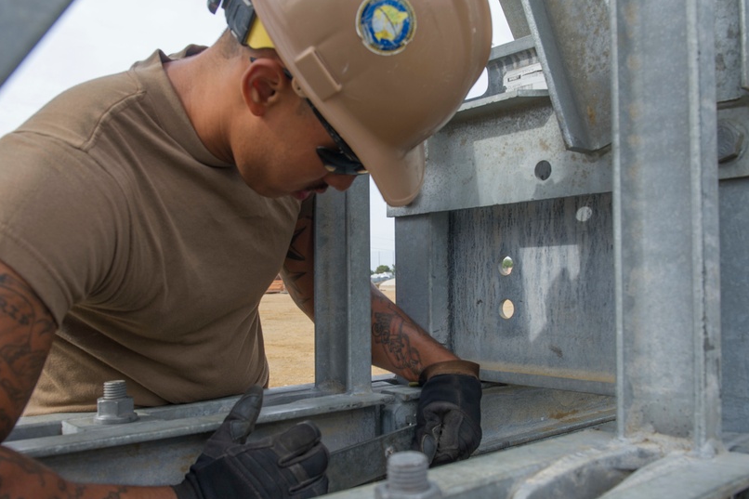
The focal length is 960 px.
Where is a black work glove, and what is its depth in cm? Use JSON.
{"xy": [251, 467], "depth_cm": 98.9}
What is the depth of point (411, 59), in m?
1.038
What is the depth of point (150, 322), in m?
1.163
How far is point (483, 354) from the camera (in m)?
1.385
